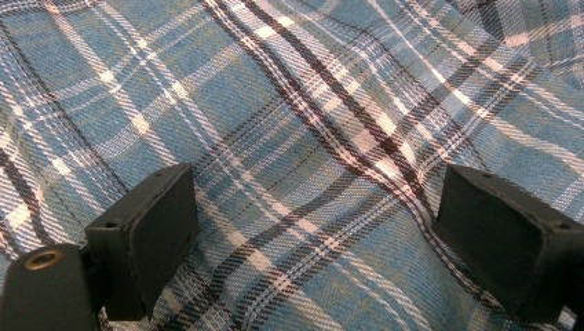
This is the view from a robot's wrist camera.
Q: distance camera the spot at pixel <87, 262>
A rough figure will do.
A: 61 millimeters.
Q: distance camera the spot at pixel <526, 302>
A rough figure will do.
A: 62 millimeters.
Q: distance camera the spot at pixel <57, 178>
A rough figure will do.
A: 94 millimeters.
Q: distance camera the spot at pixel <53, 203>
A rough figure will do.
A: 93 millimeters.
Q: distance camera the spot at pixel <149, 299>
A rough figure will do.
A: 67 millimeters.
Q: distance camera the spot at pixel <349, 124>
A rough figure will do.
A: 110 millimeters.
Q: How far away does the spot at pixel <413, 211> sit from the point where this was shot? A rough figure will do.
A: 101 millimeters.
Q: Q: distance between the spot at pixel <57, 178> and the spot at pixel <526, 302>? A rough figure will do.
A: 130 millimeters.
